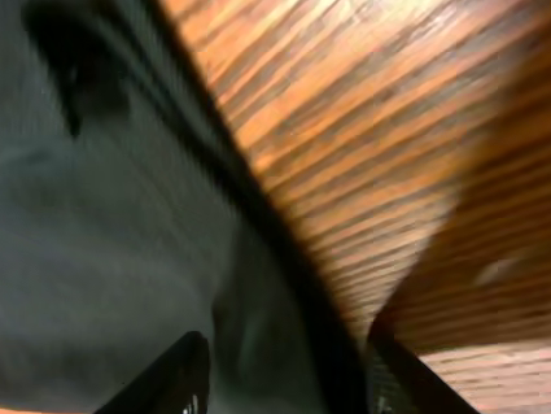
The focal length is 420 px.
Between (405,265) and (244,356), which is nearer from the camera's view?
(405,265)

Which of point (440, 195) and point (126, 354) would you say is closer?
point (440, 195)

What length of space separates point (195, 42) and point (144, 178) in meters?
0.032

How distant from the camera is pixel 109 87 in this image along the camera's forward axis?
80 mm

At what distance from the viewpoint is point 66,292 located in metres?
0.130

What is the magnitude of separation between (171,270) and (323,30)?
0.068 meters

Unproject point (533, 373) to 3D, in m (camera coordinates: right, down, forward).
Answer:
(0.051, 0.033, 0.082)

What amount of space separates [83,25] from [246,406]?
0.341 feet

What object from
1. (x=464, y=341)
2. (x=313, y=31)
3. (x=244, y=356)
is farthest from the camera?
(x=244, y=356)

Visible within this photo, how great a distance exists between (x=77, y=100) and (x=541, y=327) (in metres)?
0.099

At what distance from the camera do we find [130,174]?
91 mm

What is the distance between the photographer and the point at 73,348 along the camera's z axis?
0.488ft

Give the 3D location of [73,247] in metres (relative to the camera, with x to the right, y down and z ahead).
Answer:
(-0.054, 0.011, 0.114)

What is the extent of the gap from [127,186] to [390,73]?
0.199 feet

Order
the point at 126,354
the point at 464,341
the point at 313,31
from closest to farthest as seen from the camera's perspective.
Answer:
1. the point at 313,31
2. the point at 464,341
3. the point at 126,354

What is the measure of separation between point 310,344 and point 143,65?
0.070 meters

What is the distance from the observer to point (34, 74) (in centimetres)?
8.5

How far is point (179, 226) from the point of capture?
0.308ft

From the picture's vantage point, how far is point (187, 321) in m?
0.113

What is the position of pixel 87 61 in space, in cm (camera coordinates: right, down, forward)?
(-3.5, -2.7, 7.9)

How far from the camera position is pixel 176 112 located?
78 millimetres

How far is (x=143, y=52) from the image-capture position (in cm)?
7.4

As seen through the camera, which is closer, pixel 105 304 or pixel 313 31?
pixel 313 31
